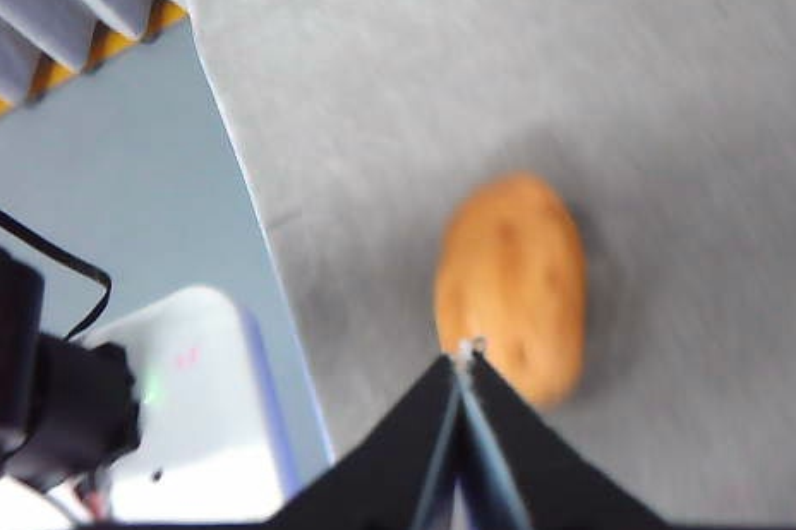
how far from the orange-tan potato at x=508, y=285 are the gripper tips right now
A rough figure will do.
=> 7 inches
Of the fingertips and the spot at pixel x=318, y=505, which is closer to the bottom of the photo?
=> the spot at pixel x=318, y=505
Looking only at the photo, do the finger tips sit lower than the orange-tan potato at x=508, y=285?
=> yes
